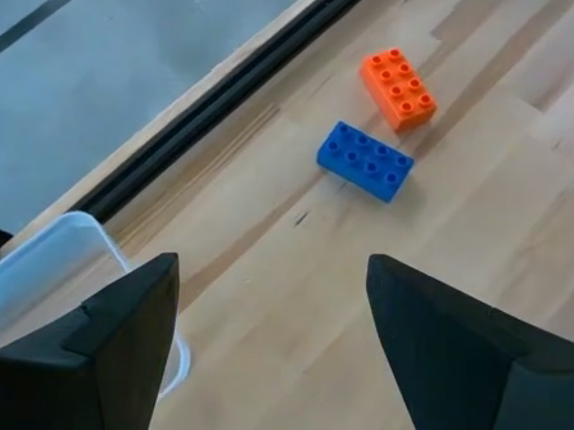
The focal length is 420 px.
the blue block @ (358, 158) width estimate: 4 centimeters
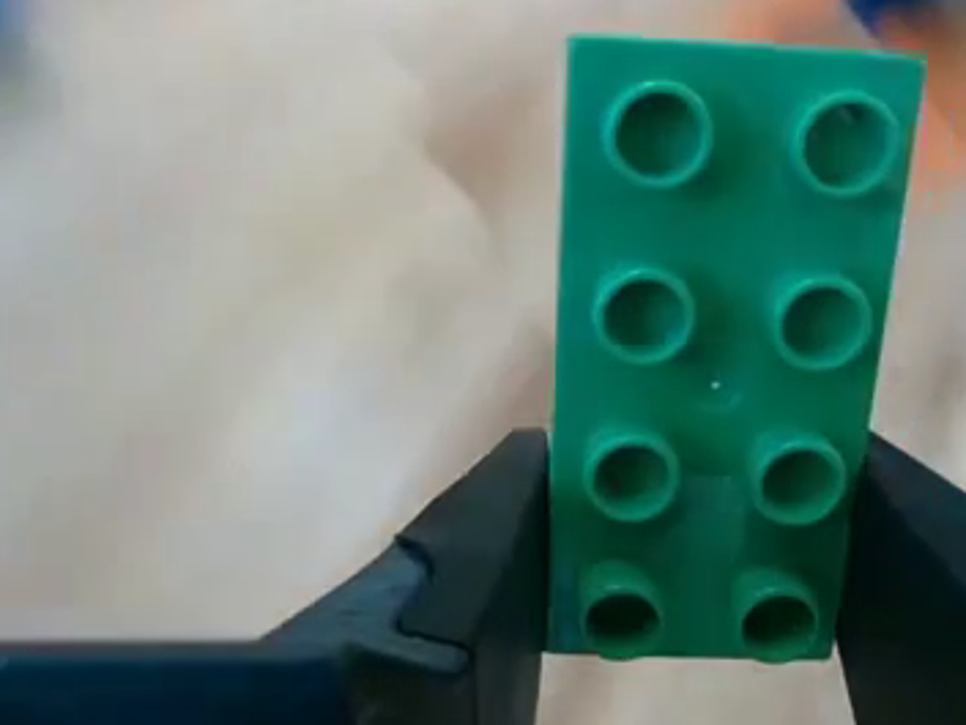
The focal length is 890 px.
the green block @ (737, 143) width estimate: 3 centimeters
